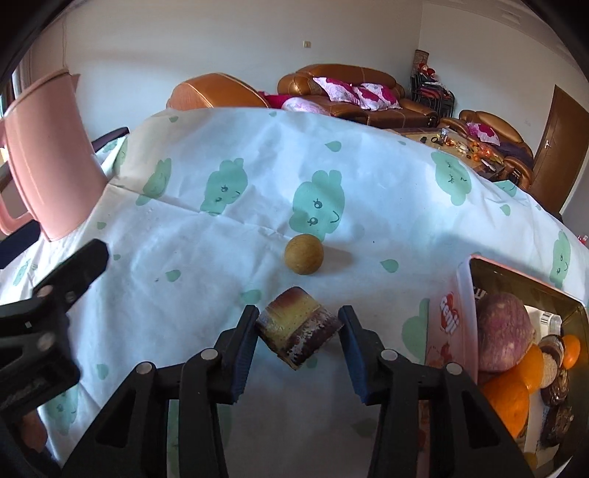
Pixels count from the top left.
- If we cropped this photo down to only its right half, would the part of the tin at (457,294) still be in it?
= yes
- Suppose you stand behind the camera facing the same way. Which shoulder, left or right, is the tin at (457,294) closer to?
= right
